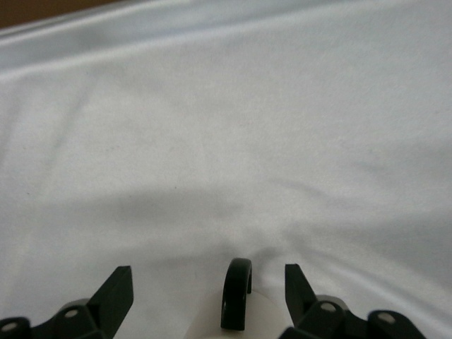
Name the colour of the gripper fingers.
Black

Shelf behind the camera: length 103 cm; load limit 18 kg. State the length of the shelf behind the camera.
The shelf behind the camera is 103 cm long.

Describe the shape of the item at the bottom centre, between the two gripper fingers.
It is a narrow, curved band with a rounded top, like an arch.

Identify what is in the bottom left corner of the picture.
It is one of the gripper's fingers.

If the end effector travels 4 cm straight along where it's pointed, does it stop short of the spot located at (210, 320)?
Yes

